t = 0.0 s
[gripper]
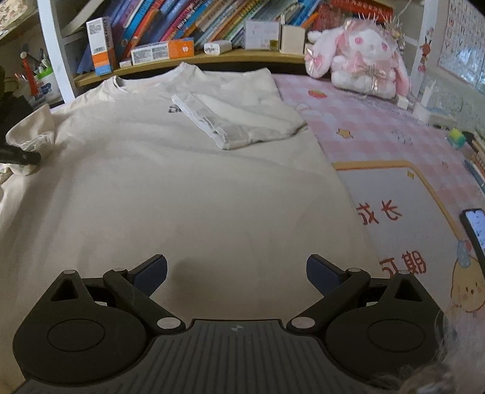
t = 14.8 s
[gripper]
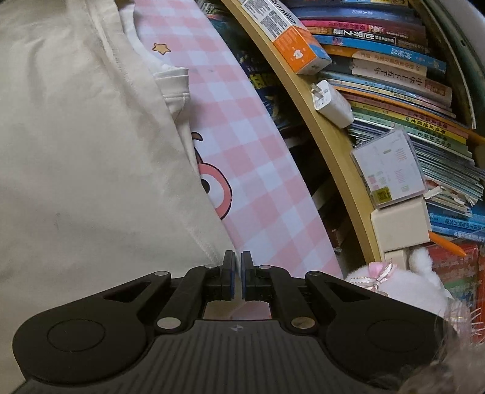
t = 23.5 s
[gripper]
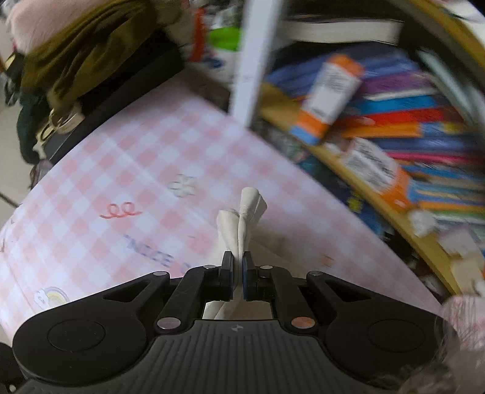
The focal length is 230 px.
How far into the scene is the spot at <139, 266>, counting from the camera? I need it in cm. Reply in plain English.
Roughly 27.4 centimeters.
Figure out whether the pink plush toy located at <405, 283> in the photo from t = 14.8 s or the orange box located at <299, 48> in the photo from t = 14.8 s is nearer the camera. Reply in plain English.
The closer one is the pink plush toy.
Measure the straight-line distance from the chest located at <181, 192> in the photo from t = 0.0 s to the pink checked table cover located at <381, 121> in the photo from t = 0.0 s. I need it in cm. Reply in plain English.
About 35.2 centimeters, straight-line.
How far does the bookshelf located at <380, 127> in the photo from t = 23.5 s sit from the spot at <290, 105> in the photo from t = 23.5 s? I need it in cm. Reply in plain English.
About 16.2 centimeters, straight-line.
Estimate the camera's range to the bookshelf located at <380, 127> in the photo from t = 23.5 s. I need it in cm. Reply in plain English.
The camera is 30.1 centimeters from the bookshelf located at <380, 127> in the photo from t = 23.5 s.
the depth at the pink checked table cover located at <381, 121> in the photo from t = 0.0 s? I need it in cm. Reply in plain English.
Roughly 33.5 centimeters.
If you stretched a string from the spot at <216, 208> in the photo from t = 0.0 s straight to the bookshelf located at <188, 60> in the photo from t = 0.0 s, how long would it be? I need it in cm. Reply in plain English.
Close to 40.0 centimeters.
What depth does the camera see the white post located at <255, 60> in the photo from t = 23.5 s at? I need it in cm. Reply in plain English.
Looks like 27.4 centimeters.
